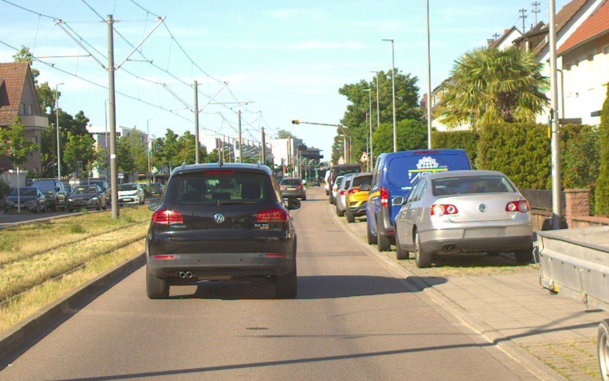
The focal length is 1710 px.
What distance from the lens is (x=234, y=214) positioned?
65.4 feet

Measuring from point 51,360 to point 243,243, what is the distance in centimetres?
582

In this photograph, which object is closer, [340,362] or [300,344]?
[340,362]

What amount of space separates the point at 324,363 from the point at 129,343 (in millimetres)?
2497

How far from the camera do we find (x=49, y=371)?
13430 mm

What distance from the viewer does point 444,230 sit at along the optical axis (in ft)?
84.4

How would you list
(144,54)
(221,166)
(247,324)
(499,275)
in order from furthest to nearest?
(144,54) > (499,275) > (221,166) > (247,324)

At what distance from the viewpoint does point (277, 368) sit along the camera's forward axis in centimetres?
1350

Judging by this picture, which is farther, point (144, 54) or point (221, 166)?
point (144, 54)

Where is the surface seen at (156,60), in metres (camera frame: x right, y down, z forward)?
(-5.14, -4.50, 59.45)

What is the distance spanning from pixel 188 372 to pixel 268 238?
659cm

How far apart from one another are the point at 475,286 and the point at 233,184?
3.88m

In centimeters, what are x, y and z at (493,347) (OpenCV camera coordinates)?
(166, 137, 1507)

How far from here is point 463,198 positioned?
1009 inches

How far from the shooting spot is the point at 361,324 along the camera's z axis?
57.0ft

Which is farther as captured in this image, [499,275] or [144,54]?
[144,54]

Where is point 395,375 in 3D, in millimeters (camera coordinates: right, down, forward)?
(695, 1395, 13040)

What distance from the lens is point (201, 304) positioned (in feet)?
65.9

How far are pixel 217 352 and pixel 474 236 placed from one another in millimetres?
11418

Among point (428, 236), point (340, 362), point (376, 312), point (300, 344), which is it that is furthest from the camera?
point (428, 236)

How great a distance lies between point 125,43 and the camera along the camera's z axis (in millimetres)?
59245

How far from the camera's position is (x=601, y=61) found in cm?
6576

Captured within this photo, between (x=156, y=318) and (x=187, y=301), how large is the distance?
2321mm
